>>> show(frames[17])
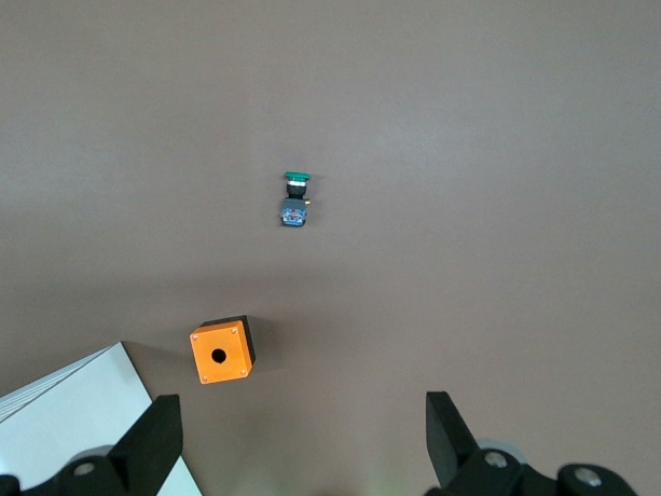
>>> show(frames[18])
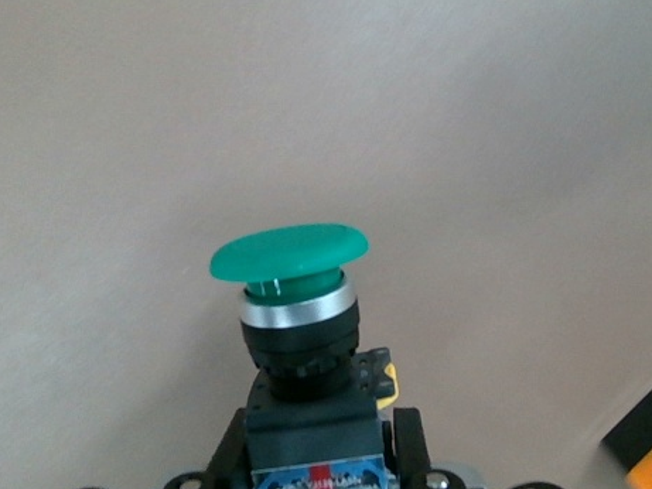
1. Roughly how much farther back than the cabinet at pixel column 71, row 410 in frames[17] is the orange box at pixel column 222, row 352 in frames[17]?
0.111 m
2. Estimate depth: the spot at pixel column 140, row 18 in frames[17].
0.608 m
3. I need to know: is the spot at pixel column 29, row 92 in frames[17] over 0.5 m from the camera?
yes
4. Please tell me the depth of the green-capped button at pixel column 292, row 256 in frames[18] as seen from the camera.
0.128 m
